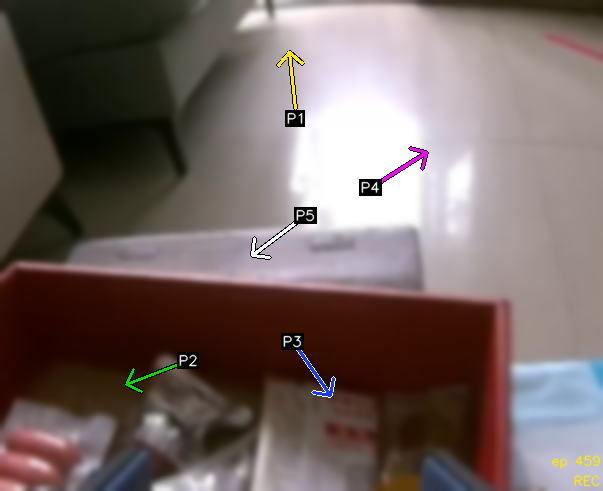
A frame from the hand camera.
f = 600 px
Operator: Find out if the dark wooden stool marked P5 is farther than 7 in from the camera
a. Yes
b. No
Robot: a. Yes
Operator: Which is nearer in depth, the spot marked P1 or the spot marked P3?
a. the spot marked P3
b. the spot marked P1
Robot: a. the spot marked P3
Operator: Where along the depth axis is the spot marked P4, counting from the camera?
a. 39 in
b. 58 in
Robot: a. 39 in
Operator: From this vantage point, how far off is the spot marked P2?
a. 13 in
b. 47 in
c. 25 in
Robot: a. 13 in
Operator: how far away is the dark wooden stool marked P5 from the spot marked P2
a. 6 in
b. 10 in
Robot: a. 6 in
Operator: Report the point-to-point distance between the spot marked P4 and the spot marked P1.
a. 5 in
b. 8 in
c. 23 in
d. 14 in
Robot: c. 23 in
